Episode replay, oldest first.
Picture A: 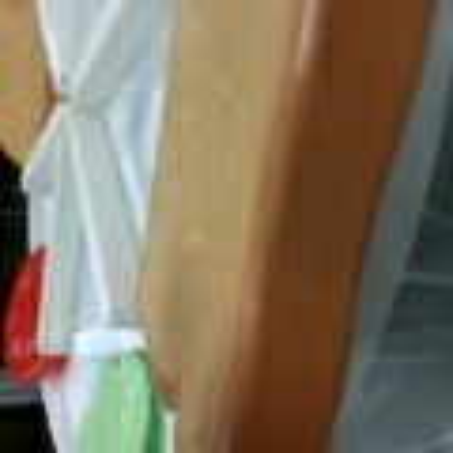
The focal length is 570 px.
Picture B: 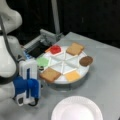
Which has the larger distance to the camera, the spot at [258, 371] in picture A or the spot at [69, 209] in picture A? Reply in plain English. Comparing how far the spot at [258, 371] in picture A and the spot at [69, 209] in picture A are from the camera, the farther is the spot at [69, 209] in picture A.
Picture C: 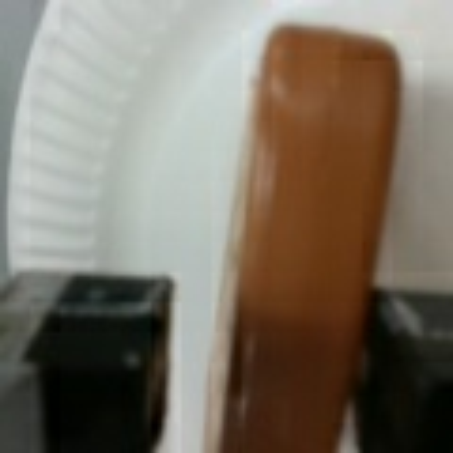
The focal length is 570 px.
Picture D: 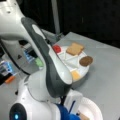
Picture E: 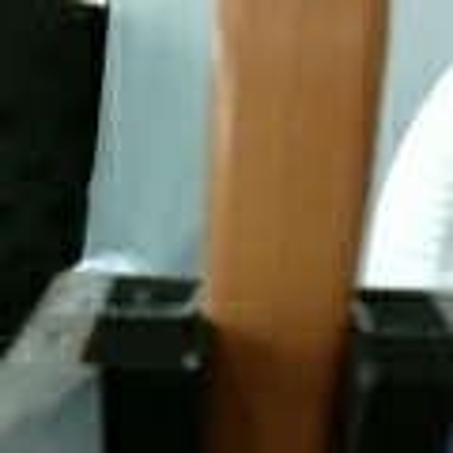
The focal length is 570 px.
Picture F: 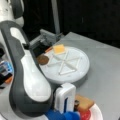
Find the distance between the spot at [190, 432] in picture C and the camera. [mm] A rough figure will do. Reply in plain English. The image puts the spot at [190, 432] in picture C at a depth of 168 mm.
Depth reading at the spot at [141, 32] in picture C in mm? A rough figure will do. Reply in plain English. Relative to the camera, the spot at [141, 32] in picture C sits at a depth of 148 mm.
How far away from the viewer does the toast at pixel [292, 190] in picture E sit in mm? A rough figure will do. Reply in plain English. Looking through the camera, the toast at pixel [292, 190] in picture E is about 54 mm away.
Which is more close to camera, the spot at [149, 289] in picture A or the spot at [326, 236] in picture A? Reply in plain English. Between the spot at [149, 289] in picture A and the spot at [326, 236] in picture A, the one that comes first in depth is the spot at [326, 236] in picture A.
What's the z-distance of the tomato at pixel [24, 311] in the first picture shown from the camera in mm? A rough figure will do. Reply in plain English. The depth of the tomato at pixel [24, 311] in the first picture shown is 272 mm.
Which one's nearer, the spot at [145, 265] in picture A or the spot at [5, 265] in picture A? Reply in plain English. In the depth comparison of the spot at [145, 265] in picture A and the spot at [5, 265] in picture A, the closer one is the spot at [145, 265] in picture A.
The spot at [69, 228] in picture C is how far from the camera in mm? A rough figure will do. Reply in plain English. The camera depth at the spot at [69, 228] in picture C is 173 mm.
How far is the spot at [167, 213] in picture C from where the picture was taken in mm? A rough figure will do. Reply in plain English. The range from the camera to the spot at [167, 213] in picture C is 165 mm.
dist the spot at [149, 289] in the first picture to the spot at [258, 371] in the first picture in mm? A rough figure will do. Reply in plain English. The real-world distance between the spot at [149, 289] in the first picture and the spot at [258, 371] in the first picture is approximately 65 mm.
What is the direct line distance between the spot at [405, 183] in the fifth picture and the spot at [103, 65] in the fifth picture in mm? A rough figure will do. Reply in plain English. Going straight from the spot at [405, 183] in the fifth picture to the spot at [103, 65] in the fifth picture covers 492 mm.
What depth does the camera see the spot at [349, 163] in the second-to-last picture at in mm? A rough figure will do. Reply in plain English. Along the camera's viewing axis, the spot at [349, 163] in the second-to-last picture is 54 mm out.
